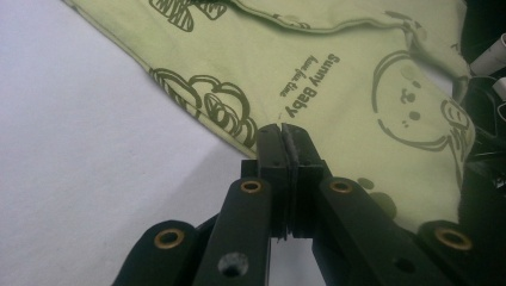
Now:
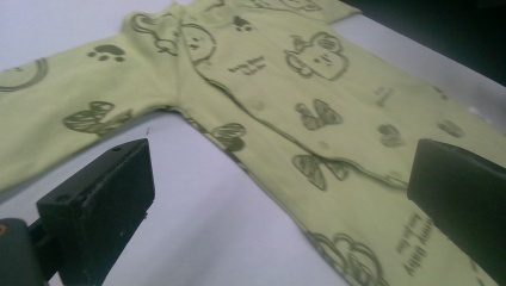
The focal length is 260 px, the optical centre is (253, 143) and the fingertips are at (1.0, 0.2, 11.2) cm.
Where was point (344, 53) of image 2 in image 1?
out of view
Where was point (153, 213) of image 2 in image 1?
out of view
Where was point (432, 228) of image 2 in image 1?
[330, 69]
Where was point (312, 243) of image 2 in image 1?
[158, 85]
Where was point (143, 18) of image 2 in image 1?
out of view
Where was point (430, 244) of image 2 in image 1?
[323, 85]
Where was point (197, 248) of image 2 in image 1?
out of view
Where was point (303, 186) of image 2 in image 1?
[157, 24]
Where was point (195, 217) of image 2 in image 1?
out of view
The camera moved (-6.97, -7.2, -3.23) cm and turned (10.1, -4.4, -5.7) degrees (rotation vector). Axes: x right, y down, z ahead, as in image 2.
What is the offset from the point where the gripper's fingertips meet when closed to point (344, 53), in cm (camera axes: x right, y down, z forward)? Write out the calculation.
Match in image 1: out of view, so can't triangulate
Depth by eye ≈ 30.5 cm
Right of the camera ≈ 10.8 cm
Down from the camera ≈ -10.7 cm
Offset = (right, down, depth) − fingertips = (10.8, -10.7, 30.5) − (1.0, 0.2, 11.2) = (9.8, -10.9, 19.3) cm
Between the fingers? no
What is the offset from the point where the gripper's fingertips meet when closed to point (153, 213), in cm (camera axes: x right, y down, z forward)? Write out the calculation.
Match in image 1: out of view, so can't triangulate
Depth by eye ≈ 15.1 cm
Right of the camera = (x − centre x) × depth ÷ focal length = (153 − 253) × 15.1 ÷ 260 = -5.8 cm
Down from the camera = (y − centre y) × depth ÷ focal length = (213 − 143) × 15.1 ÷ 260 = 4.1 cm
Offset = (right, down, depth) − fingertips = (-5.8, 4.1, 15.1) − (1.0, 0.2, 11.2) = (-6.8, 3.9, 3.9) cm
Between the fingers? no
